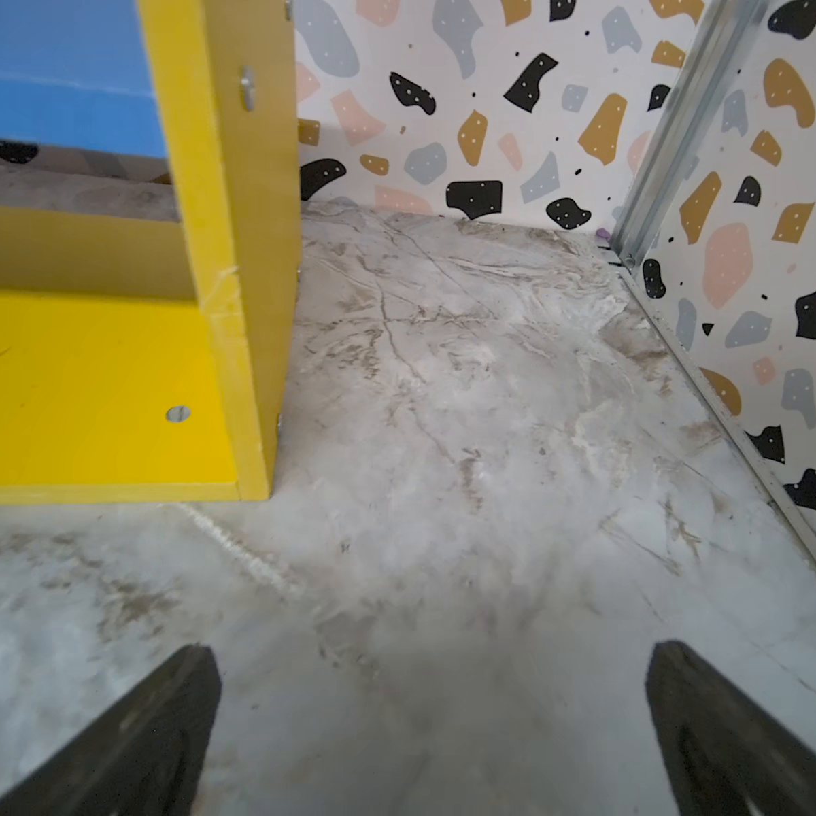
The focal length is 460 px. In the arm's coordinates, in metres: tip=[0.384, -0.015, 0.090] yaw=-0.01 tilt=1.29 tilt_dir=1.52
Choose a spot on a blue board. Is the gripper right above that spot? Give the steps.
Blue board: at (20, 69)
Spot straight below the gripper: (400, 761)
Error right in the image ≈ -0.100 m
Error up in the image ≈ 0.078 m
Image right, in the arm's axes = (cos(yaw), sin(yaw)) = (cos(-0.01), sin(-0.01)) = (1.000, -0.010)
Image up, in the arm's axes = (-sin(yaw), cos(yaw)) = (0.010, 1.000)
Move = error right * image right + error up * image up = -0.100 * (1.000, -0.010) + 0.078 * (0.010, 1.000) = (-0.099, 0.079) m
Goal = tip + move = (0.384, -0.015) + (-0.099, 0.079) = (0.285, 0.064) m
Length of the move = sqrt((-0.099)^2 + 0.079^2) = 0.127 m
Lined up (within 0.02 m)? 0.127 >= 0.02, so no
